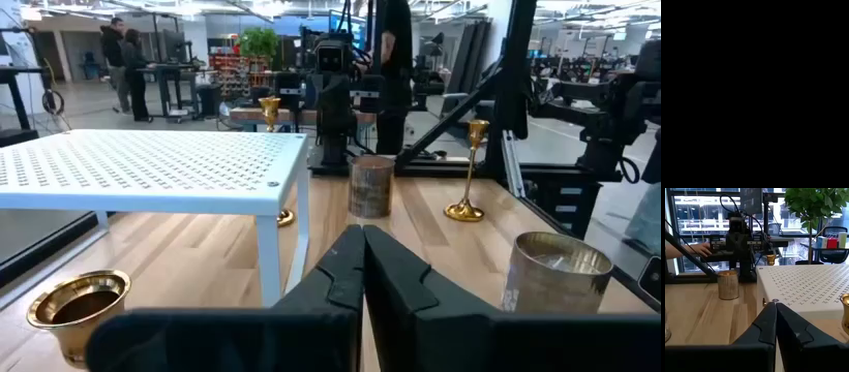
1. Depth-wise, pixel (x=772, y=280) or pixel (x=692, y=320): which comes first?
Pixel (x=772, y=280).
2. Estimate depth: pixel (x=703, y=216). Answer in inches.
Roughly 134.8 in.
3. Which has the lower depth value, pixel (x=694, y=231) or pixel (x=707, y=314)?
Pixel (x=707, y=314).
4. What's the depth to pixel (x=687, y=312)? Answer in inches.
Roughly 19.8 in.
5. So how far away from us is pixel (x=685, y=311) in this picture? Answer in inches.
Roughly 20.2 in.
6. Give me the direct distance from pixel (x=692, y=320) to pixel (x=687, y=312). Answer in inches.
Roughly 2.1 in.
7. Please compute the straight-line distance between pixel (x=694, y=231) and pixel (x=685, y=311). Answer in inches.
Roughly 133.1 in.
